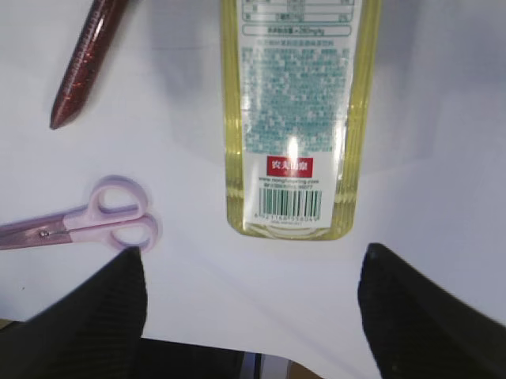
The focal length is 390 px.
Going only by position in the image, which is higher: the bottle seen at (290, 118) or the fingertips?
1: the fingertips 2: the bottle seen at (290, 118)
2
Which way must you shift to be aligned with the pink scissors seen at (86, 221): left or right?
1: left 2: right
1
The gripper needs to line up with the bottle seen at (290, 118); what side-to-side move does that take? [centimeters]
Right 1.6cm.
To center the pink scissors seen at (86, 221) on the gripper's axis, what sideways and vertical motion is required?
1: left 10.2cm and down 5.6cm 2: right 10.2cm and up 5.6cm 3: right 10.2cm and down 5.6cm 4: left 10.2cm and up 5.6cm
1
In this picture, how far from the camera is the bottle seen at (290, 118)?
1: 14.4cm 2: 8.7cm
1
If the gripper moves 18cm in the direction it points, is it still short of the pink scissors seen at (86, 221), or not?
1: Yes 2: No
2
